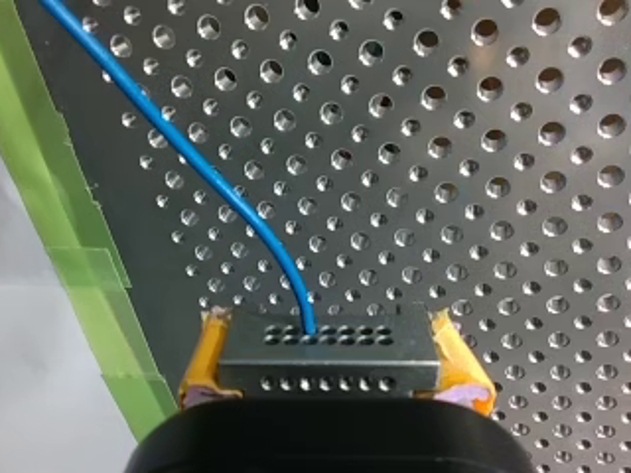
point [40, 263]–the perforated table at [537, 198] distance	257 mm
the perforated table at [537, 198] depth value	236 mm
distance between point [551, 243] and point [430, 75]	86 mm
point [280, 190] distance to camera	265 mm
range offset point [399, 215] behind point [430, 343]	142 mm
